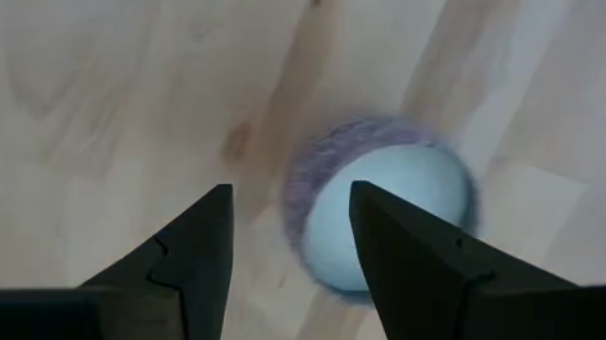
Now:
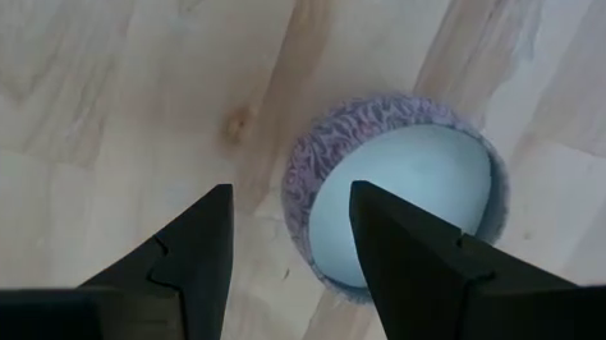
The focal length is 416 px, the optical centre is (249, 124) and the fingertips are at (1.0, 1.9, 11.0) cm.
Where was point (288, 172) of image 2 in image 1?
[286, 185]
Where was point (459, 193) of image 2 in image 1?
[440, 206]
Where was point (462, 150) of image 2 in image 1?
[441, 168]
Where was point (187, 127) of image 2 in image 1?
[192, 141]
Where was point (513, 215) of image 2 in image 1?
[487, 226]
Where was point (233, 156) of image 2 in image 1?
[234, 169]
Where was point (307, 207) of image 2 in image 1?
[304, 216]
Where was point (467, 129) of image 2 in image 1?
[446, 149]
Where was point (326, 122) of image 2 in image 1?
[322, 140]
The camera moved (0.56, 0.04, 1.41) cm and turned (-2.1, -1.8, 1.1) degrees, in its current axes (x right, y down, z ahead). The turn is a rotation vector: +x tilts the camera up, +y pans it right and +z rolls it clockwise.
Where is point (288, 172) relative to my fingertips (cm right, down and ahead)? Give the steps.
In image 1: (286, 185)
Lens distortion: small
Without the rotation = (286, 185) rotated by (2.1, 1.8, -1.1) degrees = (300, 169)
Disparity in x = 300 − 288 = 12 px
Pixels from centre = 300 − 249 = 51 px
Depth = (focal length × move right − pixels from centre × move ahead) / disparity = (416 × 0.56 − 51 × 1.41) / 12 = (232.96 − 71.91) / 12 = 161.05 / 12 = 13.4 cm
Right of the camera = (x − centre x) × depth / focal length = (288 − 249) × 13.4 / 416 = 1.3 cm
Down from the camera = (y − centre y) × depth / focal length = (172 − 124) × 13.4 / 416 = 1.5 cm
From the fingertips = (right, down, depth) − fingertips = (1.3, 1.5, 13.4) − (1.0, 1.9, 11.0) = (0.3, -0.4, 2.4) cm
Between the fingers? no
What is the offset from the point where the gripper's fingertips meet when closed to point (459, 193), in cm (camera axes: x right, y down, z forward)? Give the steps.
In image 1: (440, 206)
Lens distortion: small
Without the rotation = (440, 206) rotated by (2.1, 1.8, -1.1) degrees = (456, 188)
Disparity in y = 188 − 193 = -5 px, too small to triangulate
Depth by eye ≈ 14.1 cm
Right of the camera = (x − centre x) × depth / focal length = (459 − 249) × 14.1 / 416 = 7.1 cm
Down from the camera = (y − centre y) × depth / focal length = (193 − 124) × 14.1 / 416 = 2.3 cm
From the fingertips = (right, down, depth) − fingertips = (7.1, 2.3, 14.1) − (1.0, 1.9, 11.0) = (6.1, 0.4, 3.1) cm
Between the fingers? no
